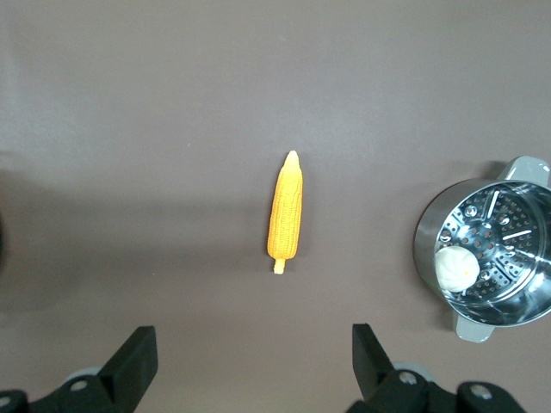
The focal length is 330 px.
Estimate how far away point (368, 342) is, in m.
0.129
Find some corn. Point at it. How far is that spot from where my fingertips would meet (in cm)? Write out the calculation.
Where the fingertips would meet: pixel (255, 329), depth ≈ 16.4 cm
Corn: pixel (286, 208), depth ≈ 53.5 cm
Ahead = object depth - fingertip depth = 53.5 - 16.4 = 37.1 cm
Right of the fingertips ≈ 2.5 cm
Down from the fingertips ≈ -5.8 cm
Straight-line distance = √(ahead² + right² + down²) = √(37.1² + 2.5² + (-5.8)²) = 37.6 cm
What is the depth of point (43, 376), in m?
0.625
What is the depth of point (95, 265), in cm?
59.7
